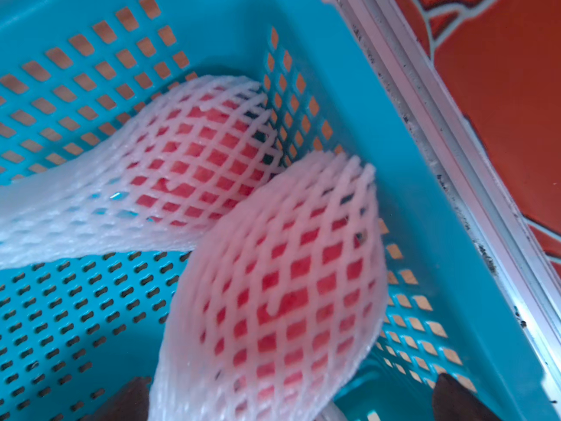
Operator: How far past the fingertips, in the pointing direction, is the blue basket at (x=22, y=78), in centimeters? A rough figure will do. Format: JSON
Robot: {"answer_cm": 7}
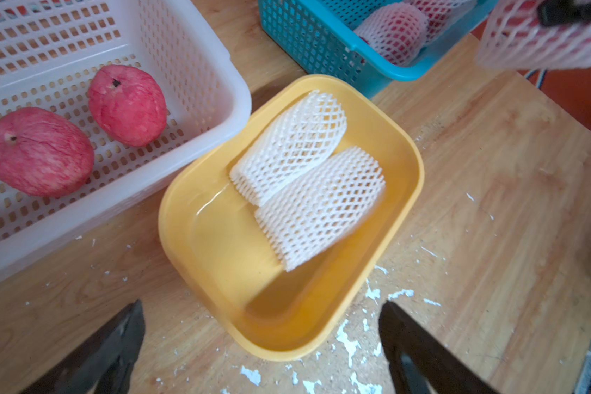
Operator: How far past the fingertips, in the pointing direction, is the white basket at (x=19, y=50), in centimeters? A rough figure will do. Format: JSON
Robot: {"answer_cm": 23}
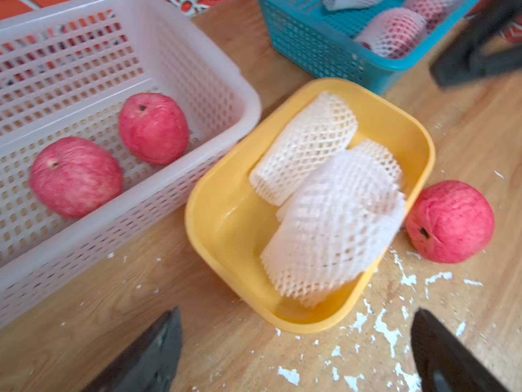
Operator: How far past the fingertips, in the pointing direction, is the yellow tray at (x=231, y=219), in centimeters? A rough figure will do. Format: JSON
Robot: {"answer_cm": 18}
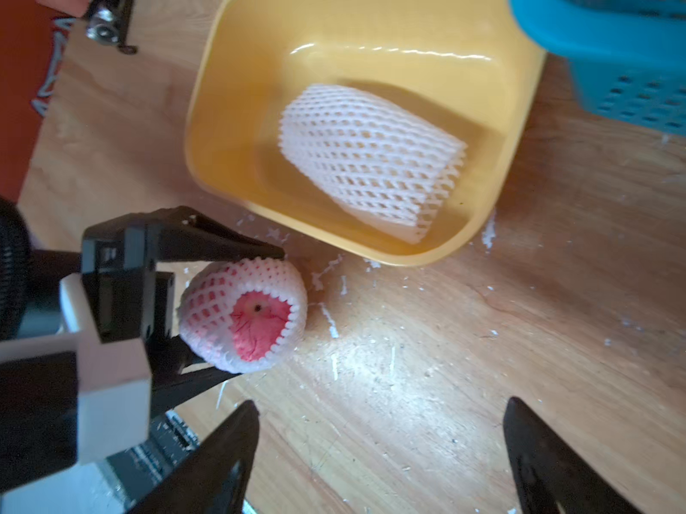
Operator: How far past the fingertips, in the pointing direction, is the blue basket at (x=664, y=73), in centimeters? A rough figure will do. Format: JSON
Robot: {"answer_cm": 4}
